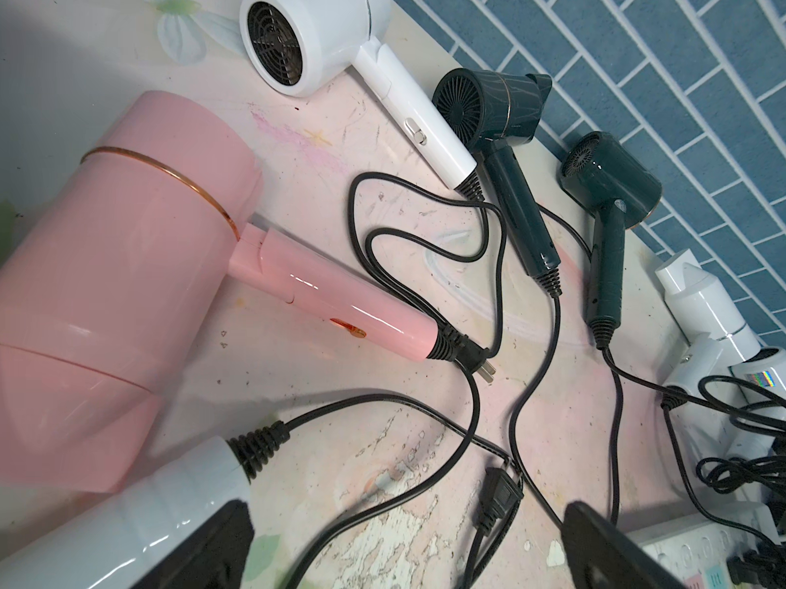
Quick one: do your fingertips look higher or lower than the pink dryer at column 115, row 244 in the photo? lower
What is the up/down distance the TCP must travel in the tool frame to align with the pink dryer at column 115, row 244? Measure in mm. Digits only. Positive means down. -53
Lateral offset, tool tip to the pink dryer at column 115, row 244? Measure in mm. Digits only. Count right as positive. -114
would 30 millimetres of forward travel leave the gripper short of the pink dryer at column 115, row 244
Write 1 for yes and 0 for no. 1
